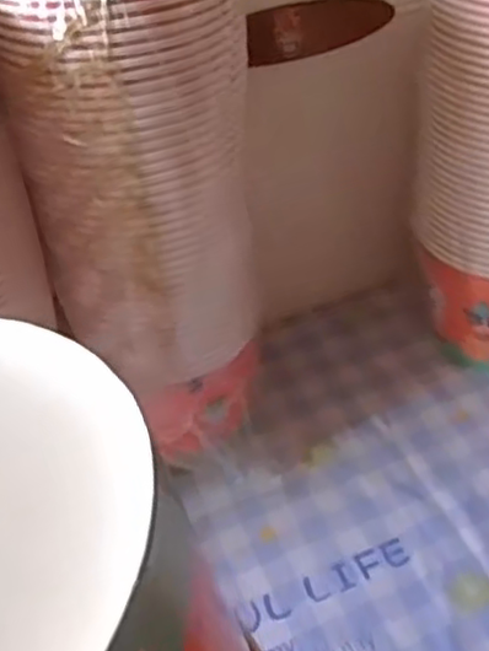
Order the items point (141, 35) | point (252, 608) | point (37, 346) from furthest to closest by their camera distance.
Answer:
point (252, 608) > point (141, 35) > point (37, 346)

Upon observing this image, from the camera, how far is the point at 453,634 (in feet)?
1.932

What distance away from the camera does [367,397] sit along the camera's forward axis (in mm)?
764

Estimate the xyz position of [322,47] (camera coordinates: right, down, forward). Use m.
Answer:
(0.070, -0.250, 0.654)

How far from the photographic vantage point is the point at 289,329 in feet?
2.660

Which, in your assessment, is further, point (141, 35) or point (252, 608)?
point (252, 608)

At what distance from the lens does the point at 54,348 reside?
19.3cm

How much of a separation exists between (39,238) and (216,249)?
0.405ft

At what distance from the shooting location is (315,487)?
0.693m

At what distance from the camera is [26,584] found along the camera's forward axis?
0.158 m

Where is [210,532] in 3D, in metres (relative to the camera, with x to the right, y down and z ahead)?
(-0.026, 0.167, 0.667)

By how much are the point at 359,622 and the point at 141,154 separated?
38.3cm

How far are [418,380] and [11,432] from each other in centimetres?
62.8

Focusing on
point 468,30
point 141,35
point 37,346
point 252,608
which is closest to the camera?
point 37,346

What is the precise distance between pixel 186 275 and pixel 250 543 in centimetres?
24.3

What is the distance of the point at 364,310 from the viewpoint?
2.676ft

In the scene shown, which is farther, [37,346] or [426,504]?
[426,504]

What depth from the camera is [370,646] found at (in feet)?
1.933

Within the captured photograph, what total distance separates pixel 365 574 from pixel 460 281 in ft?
0.899

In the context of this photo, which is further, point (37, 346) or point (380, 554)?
point (380, 554)

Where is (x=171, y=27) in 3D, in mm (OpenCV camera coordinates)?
(-43, -175, 430)

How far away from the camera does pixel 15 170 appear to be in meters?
0.490

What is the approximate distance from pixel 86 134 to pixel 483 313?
1.412ft
